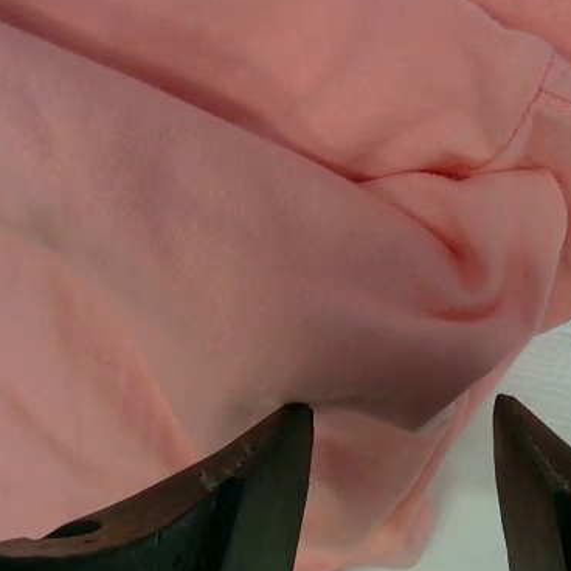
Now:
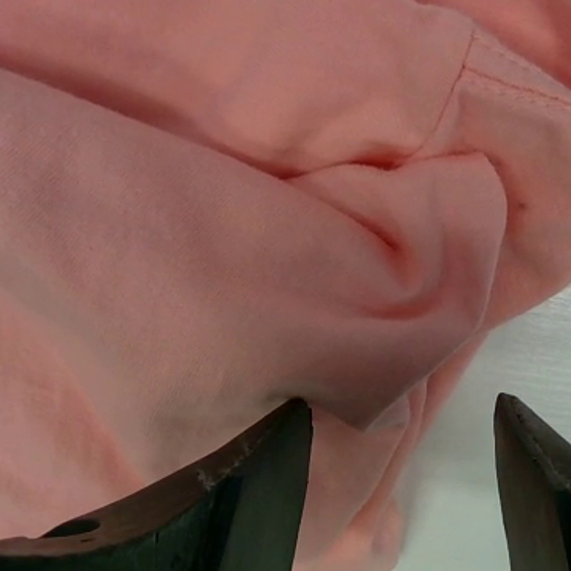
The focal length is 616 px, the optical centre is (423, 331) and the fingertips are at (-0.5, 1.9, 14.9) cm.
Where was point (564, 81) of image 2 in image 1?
out of view
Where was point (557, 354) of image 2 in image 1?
out of view
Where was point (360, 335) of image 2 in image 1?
[425, 335]
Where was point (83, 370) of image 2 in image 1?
[158, 351]
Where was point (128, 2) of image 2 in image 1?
[221, 9]
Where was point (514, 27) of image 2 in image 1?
out of view
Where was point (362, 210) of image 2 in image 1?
[430, 216]
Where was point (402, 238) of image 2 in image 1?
[467, 245]
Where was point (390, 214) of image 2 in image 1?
[456, 222]
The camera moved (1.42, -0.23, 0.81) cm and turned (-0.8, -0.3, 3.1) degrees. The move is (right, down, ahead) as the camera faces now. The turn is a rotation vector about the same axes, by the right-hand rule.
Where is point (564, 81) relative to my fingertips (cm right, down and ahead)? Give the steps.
Match in image 1: out of view, so can't triangulate
Depth ≈ 14.1 cm
Right of the camera = (x - centre x) * depth / focal length = (564 - 423) * 14.1 / 616 = 3.2 cm
Down from the camera = (y - centre y) * depth / focal length = (81 - 331) * 14.1 / 616 = -5.7 cm
From the fingertips = (right, down, depth) - fingertips = (3.2, -5.7, 14.1) - (-0.5, 1.9, 14.9) = (3.7, -7.6, -0.8) cm
Is that point where the fingertips would close? no
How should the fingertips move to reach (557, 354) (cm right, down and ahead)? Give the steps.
Match in image 1: out of view, so can't triangulate
Depth ≈ 18.3 cm
Right of the camera = (x - centre x) * depth / focal length = (557 - 423) * 18.3 / 616 = 4.0 cm
Down from the camera = (y - centre y) * depth / focal length = (354 - 331) * 18.3 / 616 = 0.7 cm
From the fingertips = (right, down, depth) - fingertips = (4.0, 0.7, 18.3) - (-0.5, 1.9, 14.9) = (4.5, -1.2, 3.4) cm
Is that point where the fingertips would close? no
